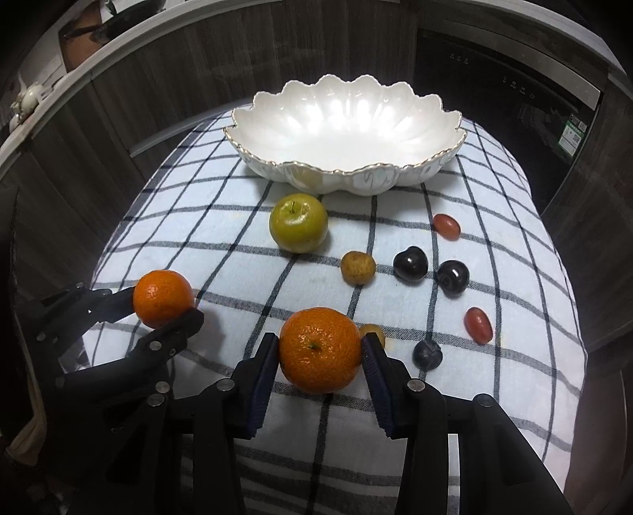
Which object lies further away from the lens, the surface at 371,276 or the surface at 143,355?

surface at 371,276

Which object lies further away from the lens, the surface at 216,390 or the surface at 400,121?

surface at 400,121

Which object lies further away from the lens, the surface at 418,331 or the surface at 222,151?

surface at 222,151

How far is the surface at 125,224 from where the picture was taken? Report lengths in cm. Number only.

25.2

